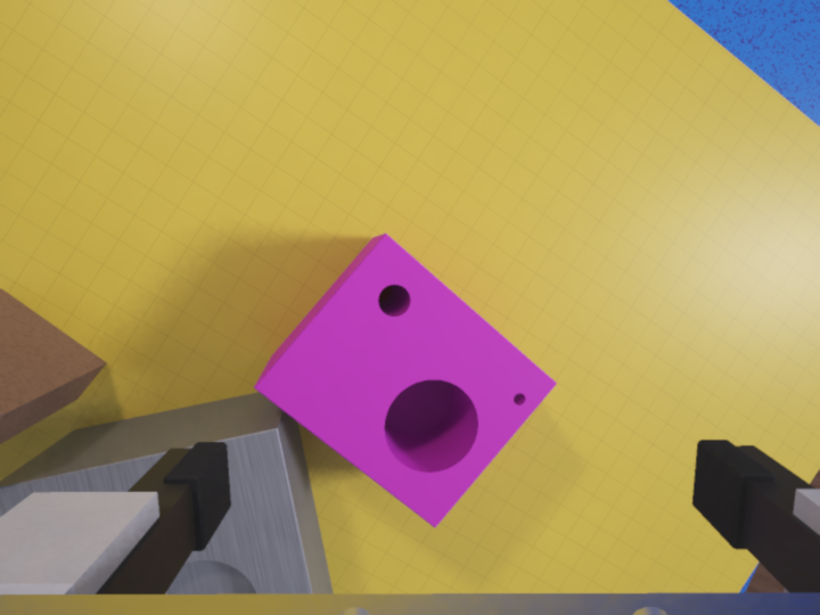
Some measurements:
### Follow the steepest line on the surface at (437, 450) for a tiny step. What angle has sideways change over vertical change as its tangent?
about 0 degrees

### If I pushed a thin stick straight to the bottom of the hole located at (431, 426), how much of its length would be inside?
about 5 cm

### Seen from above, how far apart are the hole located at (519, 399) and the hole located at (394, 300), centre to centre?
about 7 cm

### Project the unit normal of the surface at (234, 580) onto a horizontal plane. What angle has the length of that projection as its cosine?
about 90 degrees

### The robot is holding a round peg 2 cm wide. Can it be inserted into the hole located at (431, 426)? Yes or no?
yes

